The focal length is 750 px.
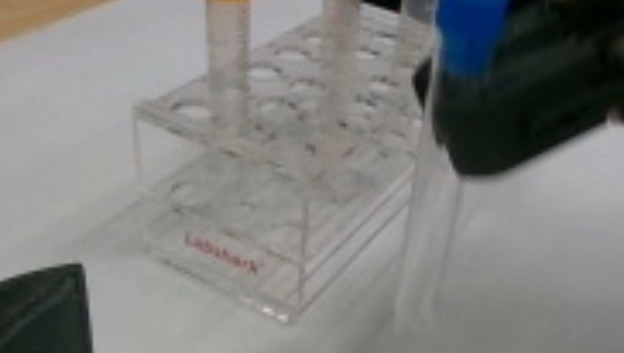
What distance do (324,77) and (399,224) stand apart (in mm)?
82

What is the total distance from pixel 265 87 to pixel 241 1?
0.139ft

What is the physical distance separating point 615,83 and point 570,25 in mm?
35

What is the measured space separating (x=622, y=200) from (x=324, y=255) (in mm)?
179

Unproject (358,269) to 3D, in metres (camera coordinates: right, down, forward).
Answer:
(0.021, 0.042, 0.336)

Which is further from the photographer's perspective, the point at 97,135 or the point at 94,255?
the point at 97,135

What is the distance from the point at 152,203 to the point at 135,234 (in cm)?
2.4

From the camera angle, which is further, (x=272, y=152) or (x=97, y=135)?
(x=97, y=135)

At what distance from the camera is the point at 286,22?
1.858 feet

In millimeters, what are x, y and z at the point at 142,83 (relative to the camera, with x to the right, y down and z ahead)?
(-100, -54, 467)

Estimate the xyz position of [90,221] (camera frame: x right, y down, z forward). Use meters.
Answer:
(-0.101, 0.021, 0.353)

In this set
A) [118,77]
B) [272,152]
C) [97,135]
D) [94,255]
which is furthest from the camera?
[118,77]

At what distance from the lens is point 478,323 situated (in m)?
0.311

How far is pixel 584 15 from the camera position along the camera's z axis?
0.206 meters

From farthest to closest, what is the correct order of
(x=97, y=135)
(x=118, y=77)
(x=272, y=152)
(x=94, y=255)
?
(x=118, y=77) > (x=97, y=135) > (x=94, y=255) > (x=272, y=152)

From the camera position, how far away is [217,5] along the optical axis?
0.294m

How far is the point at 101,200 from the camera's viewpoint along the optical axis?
0.367 meters

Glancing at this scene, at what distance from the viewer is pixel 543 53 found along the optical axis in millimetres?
183

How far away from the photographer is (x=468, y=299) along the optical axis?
0.324 m

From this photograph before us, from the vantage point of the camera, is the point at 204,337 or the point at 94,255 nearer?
the point at 204,337

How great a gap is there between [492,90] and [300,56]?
7.48 inches

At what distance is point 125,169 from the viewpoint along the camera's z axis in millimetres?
391

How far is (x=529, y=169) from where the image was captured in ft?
1.375
